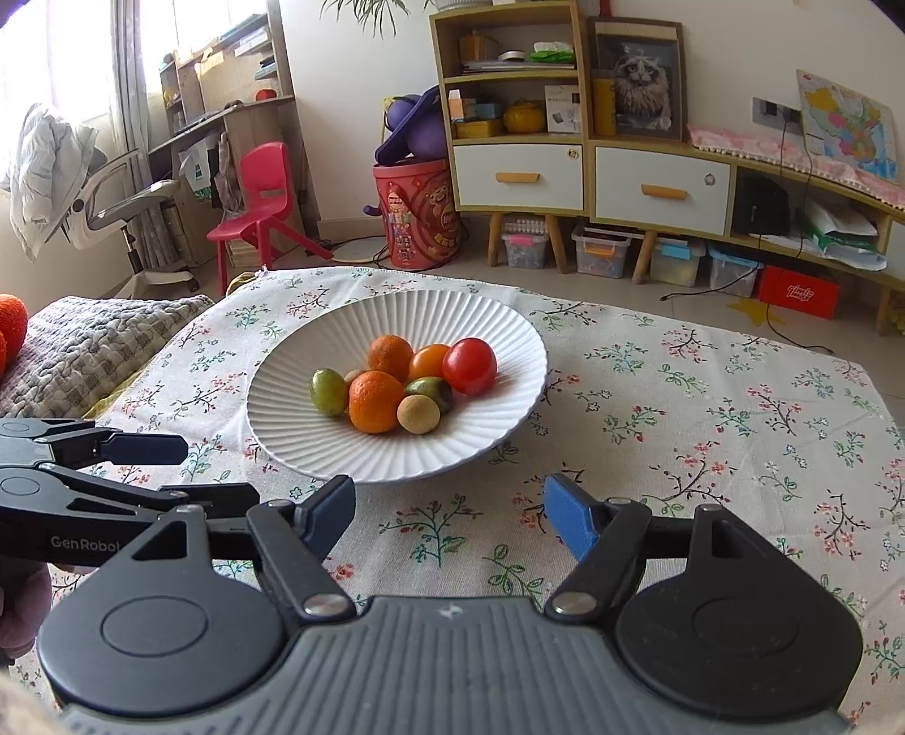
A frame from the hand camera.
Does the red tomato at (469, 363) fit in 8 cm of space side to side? yes
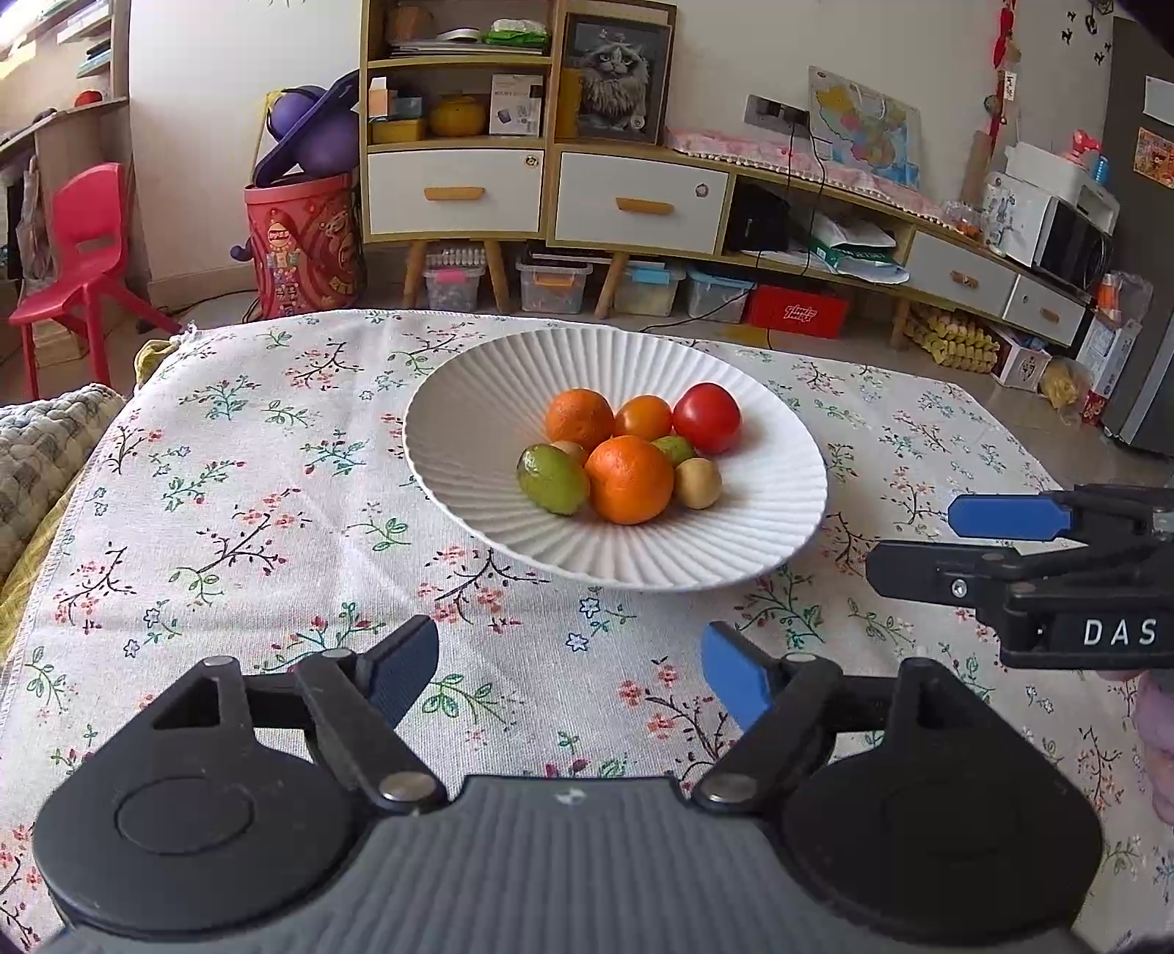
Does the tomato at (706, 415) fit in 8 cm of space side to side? yes
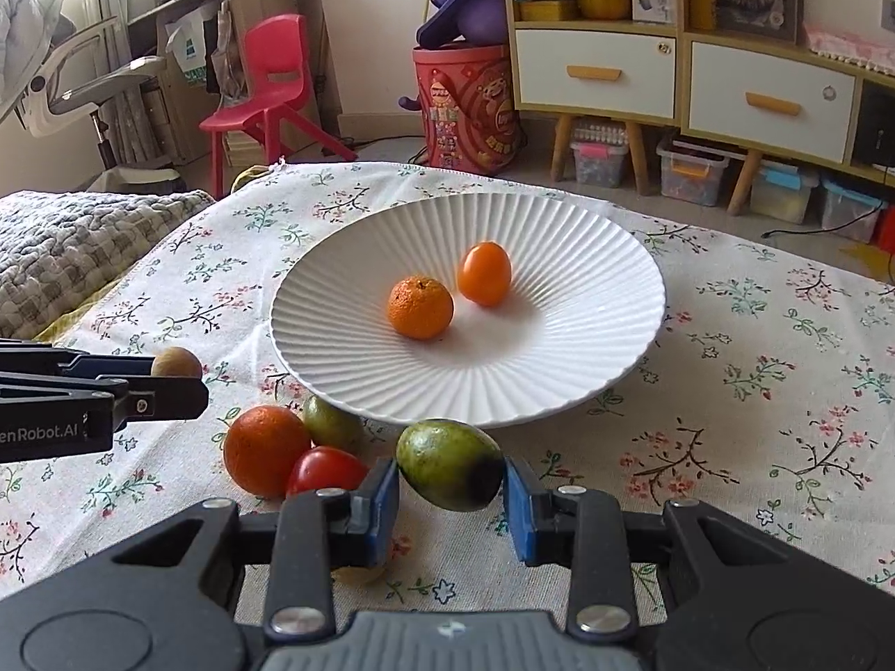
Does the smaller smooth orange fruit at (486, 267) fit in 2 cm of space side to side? no
